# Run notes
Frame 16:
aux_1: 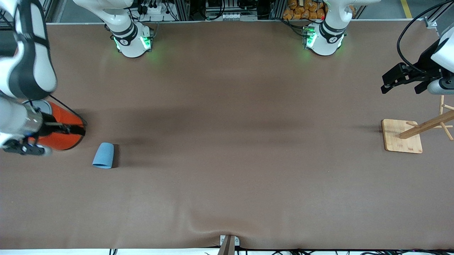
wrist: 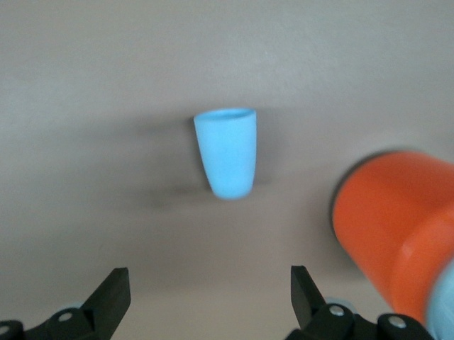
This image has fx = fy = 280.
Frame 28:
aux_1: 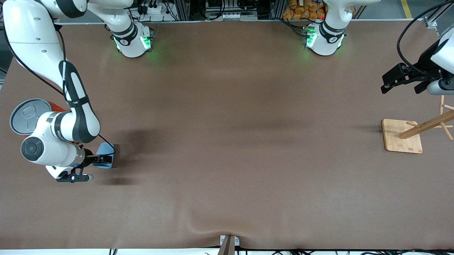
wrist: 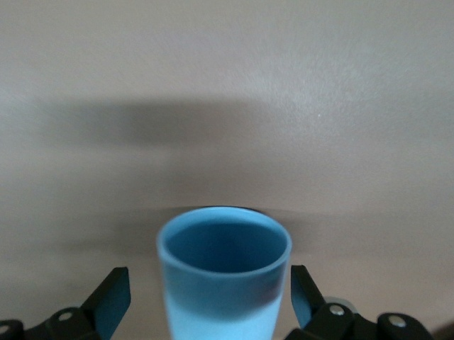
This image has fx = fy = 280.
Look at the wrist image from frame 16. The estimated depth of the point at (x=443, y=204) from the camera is 9.5 inches.
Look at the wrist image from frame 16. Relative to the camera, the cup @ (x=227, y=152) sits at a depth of 13.0 inches.
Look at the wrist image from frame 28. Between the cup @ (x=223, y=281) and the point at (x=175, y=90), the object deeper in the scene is the point at (x=175, y=90).
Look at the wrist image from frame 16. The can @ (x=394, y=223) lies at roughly 10.6 inches from the camera.
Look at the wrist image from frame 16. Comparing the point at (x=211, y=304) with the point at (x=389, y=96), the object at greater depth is the point at (x=211, y=304).
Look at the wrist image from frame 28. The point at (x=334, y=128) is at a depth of 6.8 inches.
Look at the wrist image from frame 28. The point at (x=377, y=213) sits 7.3 inches from the camera.
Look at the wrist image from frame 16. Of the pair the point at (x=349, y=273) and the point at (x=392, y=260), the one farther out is the point at (x=349, y=273).
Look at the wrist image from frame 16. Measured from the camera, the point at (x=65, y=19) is 13.4 inches away.
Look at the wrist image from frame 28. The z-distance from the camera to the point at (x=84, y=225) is 7.4 inches.
